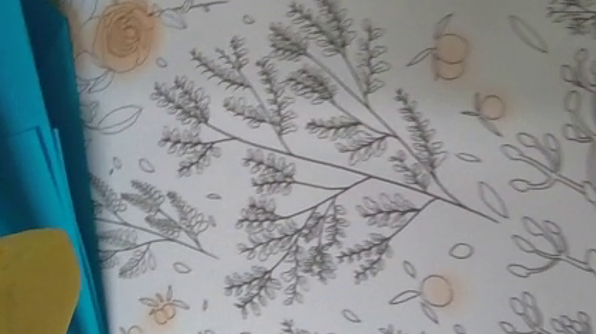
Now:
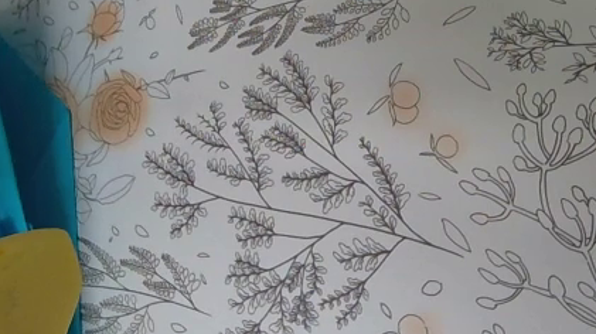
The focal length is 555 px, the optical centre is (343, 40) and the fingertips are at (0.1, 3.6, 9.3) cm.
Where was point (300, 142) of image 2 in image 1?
[330, 88]
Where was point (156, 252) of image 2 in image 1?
[161, 189]
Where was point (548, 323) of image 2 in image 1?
[582, 295]
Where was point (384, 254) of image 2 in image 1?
[413, 212]
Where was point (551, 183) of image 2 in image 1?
out of view
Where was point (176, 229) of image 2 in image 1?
[185, 167]
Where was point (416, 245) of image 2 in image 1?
[449, 206]
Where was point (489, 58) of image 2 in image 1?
[548, 19]
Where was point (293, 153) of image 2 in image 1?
[321, 99]
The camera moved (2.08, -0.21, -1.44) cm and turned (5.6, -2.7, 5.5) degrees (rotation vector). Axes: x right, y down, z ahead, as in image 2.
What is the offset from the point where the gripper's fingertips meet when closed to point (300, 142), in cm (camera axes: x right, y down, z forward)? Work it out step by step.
Match in image 1: (330, 88)
Lens distortion: small
Without the rotation = (330, 88) rotated by (-5.6, 2.7, -5.5) degrees = (363, 143)
Disparity in x = 363 − 300 = 63 px
Pixels from centre = 363 − 343 = 20 px
Depth = (focal length × move right − pixels from centre × move ahead) / disparity = (555 × 2.08 − 20 × (-1.44)) / 63 = (1154.4 − (-28.8)) / 63 = 1183.2 / 63 = 18.8 cm
Right of the camera = (x − centre x) × depth / focal length = (300 − 343) × 18.8 / 555 = -1.5 cm
Down from the camera = (y − centre y) × depth / focal length = (142 − 40) × 18.8 / 555 = 3.5 cm
From the fingertips = (right, down, depth) − fingertips = (-1.5, 3.5, 18.8) − (0.1, 3.6, 9.3) = (-1.6, -0.1, 9.5) cm
Between the fingers? no
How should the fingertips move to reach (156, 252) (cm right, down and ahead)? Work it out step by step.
Match in image 1: (161, 189)
Lens distortion: small
Without the rotation = (161, 189) rotated by (-5.6, 2.7, -5.5) degrees = (202, 262)
Disparity in x = 202 − 156 = 46 px
Pixels from centre = 202 − 343 = -141 px
Depth = (focal length × move right − pixels from centre × move ahead) / disparity = (555 × 2.08 − (-141) × (-1.44)) / 46 = (1154.4 − 203.04) / 46 = 951.36 / 46 = 20.7 cm
Right of the camera = (x − centre x) × depth / focal length = (156 − 343) × 20.7 / 555 = -7.0 cm
Down from the camera = (y − centre y) × depth / focal length = (252 − 40) × 20.7 / 555 = 7.9 cm
From the fingertips = (right, down, depth) − fingertips = (-7.0, 7.9, 20.7) − (0.1, 3.6, 9.3) = (-7.1, 4.3, 11.4) cm
Between the fingers? no
